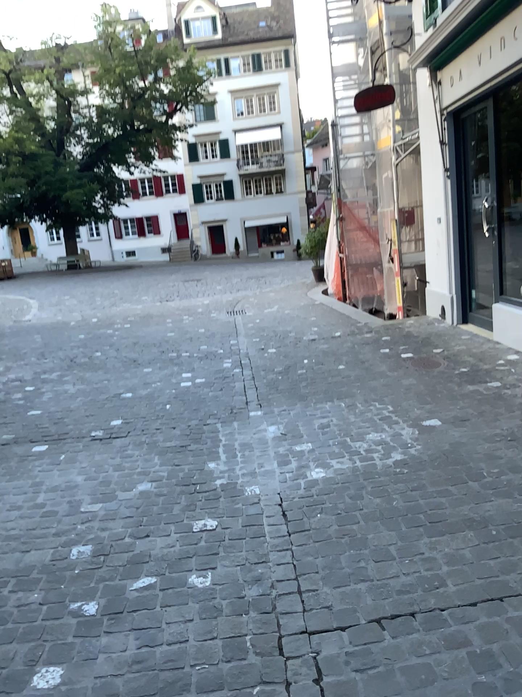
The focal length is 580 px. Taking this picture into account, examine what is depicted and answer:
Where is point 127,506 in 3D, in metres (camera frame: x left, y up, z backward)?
(0.68, -0.86, -2.99)

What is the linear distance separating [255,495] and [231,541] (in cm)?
46

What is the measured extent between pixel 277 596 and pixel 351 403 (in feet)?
7.47

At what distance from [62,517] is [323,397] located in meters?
2.22

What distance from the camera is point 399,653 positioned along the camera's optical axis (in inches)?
70.0

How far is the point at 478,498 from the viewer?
265cm

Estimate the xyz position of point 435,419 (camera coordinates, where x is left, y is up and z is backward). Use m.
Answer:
(-1.12, -0.50, -3.70)

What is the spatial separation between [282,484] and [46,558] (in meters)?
1.21

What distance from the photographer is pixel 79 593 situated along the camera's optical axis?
2.27 metres

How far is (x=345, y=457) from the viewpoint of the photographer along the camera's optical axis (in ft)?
11.0

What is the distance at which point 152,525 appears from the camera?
2.76 meters

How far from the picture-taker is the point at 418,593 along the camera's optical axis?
2.06 meters

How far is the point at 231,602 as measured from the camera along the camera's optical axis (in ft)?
7.04

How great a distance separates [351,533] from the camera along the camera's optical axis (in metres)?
2.52

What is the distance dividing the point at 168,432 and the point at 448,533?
2194 mm

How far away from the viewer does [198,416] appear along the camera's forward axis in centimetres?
437

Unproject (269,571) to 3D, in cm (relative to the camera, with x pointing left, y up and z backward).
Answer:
(-4, -92, -232)
